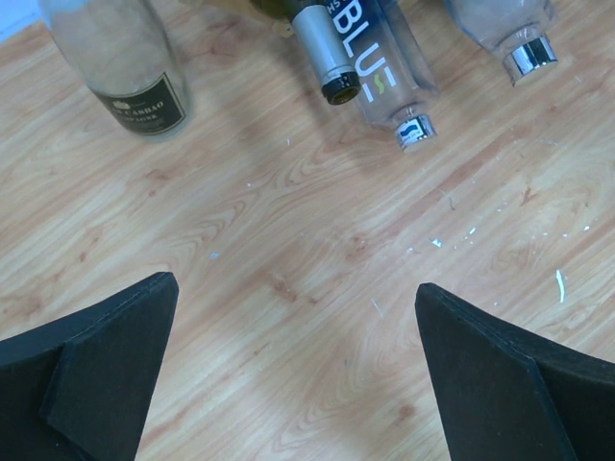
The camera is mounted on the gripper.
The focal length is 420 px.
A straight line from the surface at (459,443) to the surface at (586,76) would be 53.0 cm long.
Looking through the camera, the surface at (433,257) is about 43.9 cm away.
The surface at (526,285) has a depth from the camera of 43.7 cm.
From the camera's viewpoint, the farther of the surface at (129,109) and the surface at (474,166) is the surface at (474,166).
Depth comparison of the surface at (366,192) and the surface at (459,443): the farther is the surface at (366,192).
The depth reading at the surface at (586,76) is 48.9 cm.
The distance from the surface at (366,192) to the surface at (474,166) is 12.4 cm.
